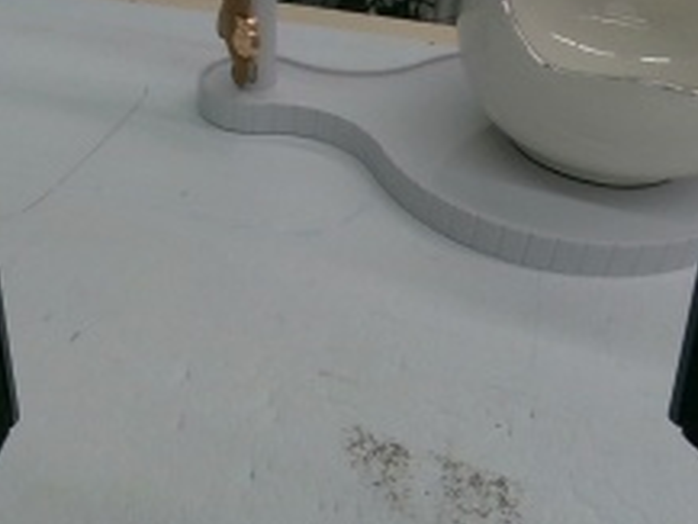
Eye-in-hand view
**Measure the white stand at (487, 181) to the white bowl at (654, 30), straight line. Measure in millimetres.**
107 mm

**Measure the spot at (455, 149) to the small brass key at (236, 14), straight line. Measure in millimetres.**
114 mm

**Measure the spot at (545, 268) to the spot at (657, 265), straight line. Measure in millimetres.**
42 mm

**Measure the spot at (468, 506) to the spot at (265, 339), straight line. Measure in millimetres.**
83 mm

